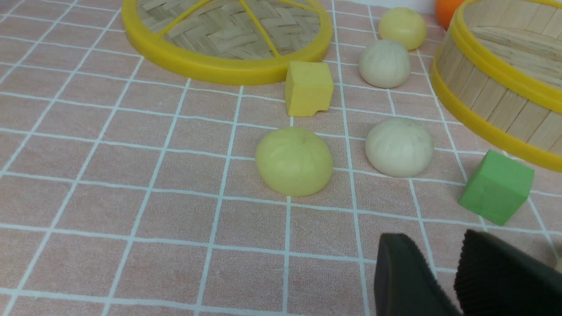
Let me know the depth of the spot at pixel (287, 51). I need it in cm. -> About 39.0 centimetres.
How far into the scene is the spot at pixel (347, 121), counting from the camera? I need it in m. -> Around 0.361 metres.
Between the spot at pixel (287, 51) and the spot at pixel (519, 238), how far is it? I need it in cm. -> They're about 25.5 centimetres apart.
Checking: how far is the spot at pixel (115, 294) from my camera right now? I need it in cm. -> Close to 21.9 centimetres.
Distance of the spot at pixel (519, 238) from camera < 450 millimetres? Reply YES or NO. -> YES
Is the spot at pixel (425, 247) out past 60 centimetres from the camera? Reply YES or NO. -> NO
